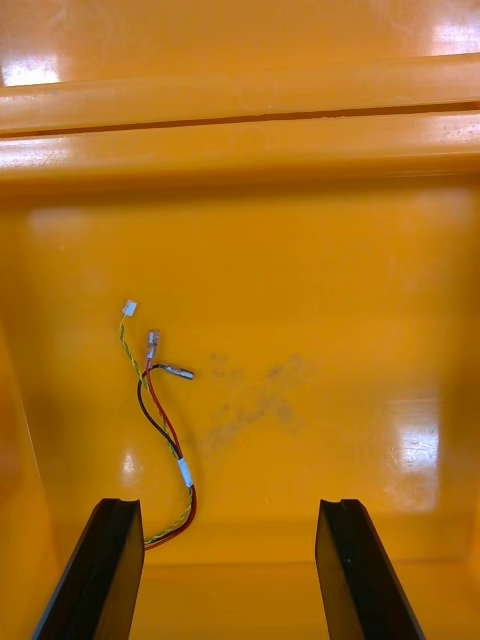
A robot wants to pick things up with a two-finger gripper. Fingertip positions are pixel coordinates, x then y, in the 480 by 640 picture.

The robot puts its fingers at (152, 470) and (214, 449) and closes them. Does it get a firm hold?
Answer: Yes

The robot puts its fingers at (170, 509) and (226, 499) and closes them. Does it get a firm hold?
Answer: No

